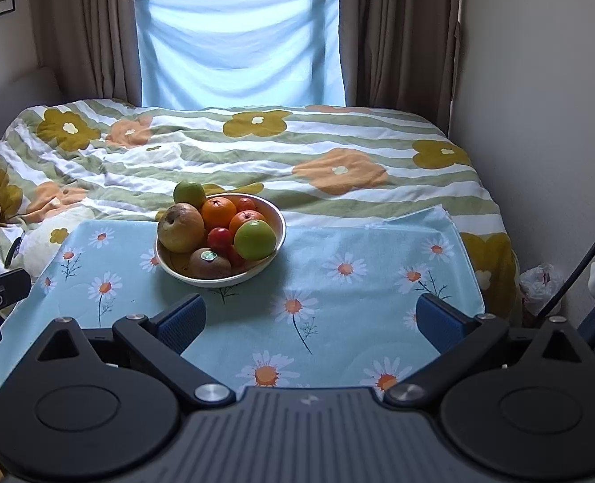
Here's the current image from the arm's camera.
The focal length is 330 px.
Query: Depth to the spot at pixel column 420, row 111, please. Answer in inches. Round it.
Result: about 59 inches
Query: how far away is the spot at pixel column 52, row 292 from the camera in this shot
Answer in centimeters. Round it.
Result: about 43 centimeters
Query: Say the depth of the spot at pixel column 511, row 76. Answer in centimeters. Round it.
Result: about 86 centimeters
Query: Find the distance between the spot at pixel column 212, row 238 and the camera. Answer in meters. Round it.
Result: about 0.46 meters
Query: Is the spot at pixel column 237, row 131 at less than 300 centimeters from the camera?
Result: yes
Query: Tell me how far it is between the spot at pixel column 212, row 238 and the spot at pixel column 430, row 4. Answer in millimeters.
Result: about 1452 millimeters
